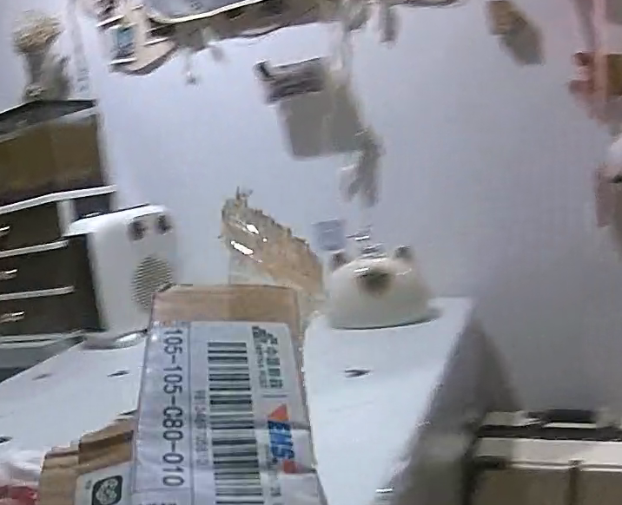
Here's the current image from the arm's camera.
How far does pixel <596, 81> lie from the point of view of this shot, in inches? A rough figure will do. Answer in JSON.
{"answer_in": 40}

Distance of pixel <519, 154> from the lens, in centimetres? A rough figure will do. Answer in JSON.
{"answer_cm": 110}

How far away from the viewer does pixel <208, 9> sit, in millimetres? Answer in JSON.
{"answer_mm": 1235}

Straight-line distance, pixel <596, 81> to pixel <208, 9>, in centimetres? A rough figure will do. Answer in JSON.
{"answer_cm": 74}

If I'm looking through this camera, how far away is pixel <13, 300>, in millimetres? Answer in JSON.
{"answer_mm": 1256}

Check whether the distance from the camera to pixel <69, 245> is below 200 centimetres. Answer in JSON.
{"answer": true}

